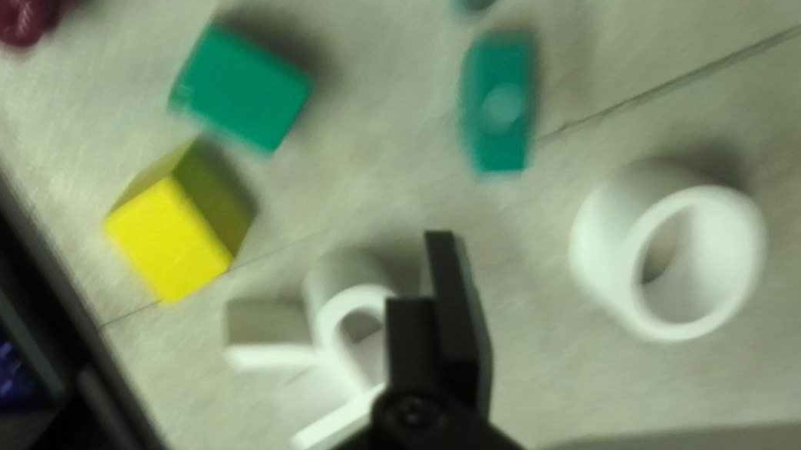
Hey, quick question: would the green block near (242, 90) be narrow enough for the gripper if the fingers open to 3.6 inches? True or false?
true
Should the green block near (242, 90) go left or right if it is to be horizontally centred in this photo?
right
